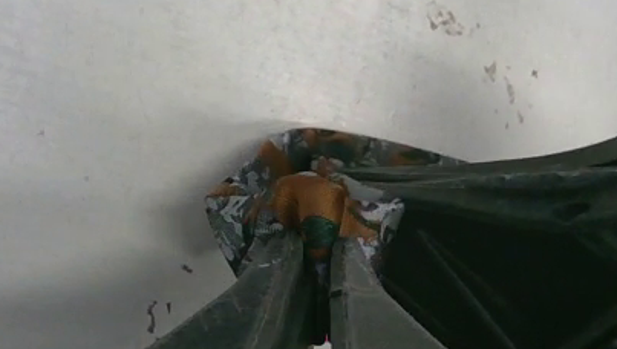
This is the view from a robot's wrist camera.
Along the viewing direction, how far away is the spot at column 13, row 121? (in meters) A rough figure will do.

~0.16 meters

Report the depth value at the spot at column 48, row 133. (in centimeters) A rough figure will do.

~17 centimeters

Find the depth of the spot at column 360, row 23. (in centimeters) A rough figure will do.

~23 centimeters

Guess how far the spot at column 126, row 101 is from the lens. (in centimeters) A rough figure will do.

~18 centimeters

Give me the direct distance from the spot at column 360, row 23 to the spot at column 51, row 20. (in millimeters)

~104 millimeters

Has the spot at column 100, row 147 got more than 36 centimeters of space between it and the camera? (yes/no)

no

